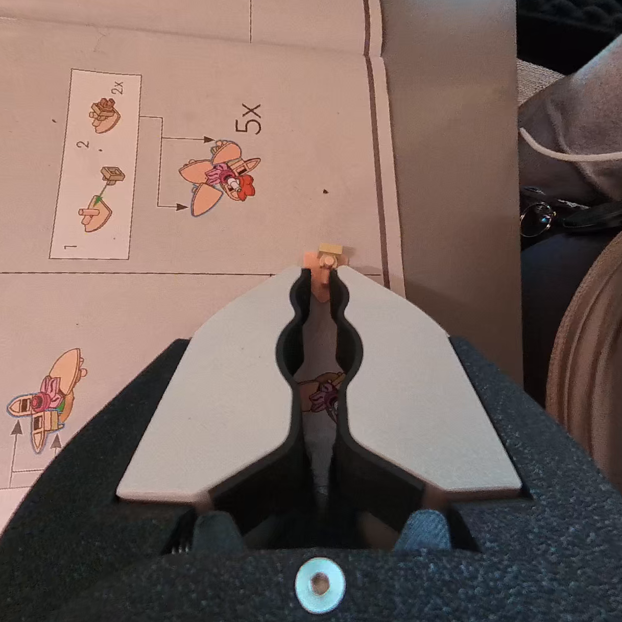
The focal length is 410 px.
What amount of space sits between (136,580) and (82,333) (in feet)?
0.327

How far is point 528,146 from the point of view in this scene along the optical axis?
0.282m

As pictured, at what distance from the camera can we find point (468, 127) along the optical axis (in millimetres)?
173

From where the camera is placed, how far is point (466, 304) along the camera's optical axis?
0.504ft

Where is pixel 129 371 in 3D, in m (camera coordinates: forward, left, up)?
(0.132, 0.057, -0.019)

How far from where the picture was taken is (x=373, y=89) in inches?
6.71

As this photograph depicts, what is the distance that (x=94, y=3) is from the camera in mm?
160

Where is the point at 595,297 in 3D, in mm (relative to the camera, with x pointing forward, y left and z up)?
(192, -135, 7)

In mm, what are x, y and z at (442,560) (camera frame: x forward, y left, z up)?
(52, -17, -31)

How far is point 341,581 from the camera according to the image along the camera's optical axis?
5.1 centimetres

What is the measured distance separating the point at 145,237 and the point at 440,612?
5.27 inches

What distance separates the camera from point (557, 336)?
0.201 meters

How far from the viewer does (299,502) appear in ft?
0.424

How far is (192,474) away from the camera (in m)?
0.068
